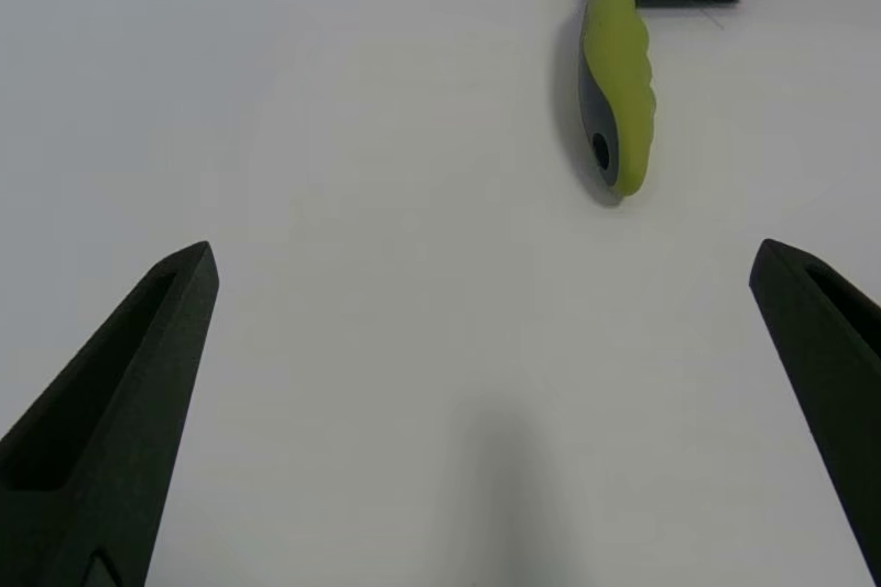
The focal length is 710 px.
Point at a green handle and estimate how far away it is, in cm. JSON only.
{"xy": [618, 97], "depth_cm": 26.5}
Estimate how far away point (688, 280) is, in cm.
24.1
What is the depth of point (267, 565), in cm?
17.9
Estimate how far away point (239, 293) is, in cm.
24.0
